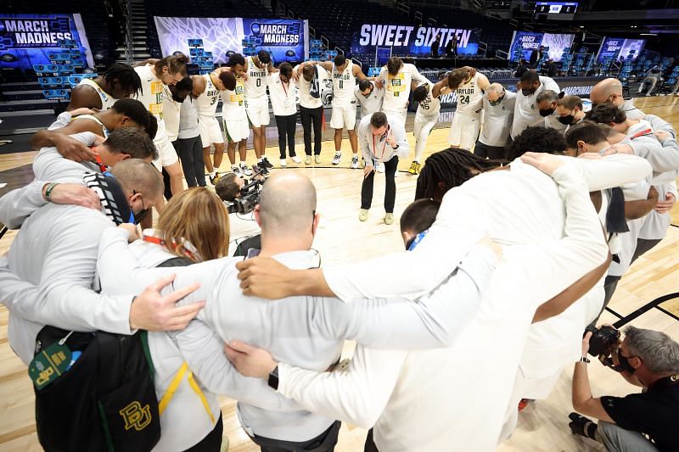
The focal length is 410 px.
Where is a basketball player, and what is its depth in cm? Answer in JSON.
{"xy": [154, 106], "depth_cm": 429.9}
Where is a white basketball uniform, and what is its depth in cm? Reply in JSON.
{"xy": [157, 111], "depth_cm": 434.6}
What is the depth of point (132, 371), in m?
1.646
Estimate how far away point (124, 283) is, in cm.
171.0
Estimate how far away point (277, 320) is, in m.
1.609
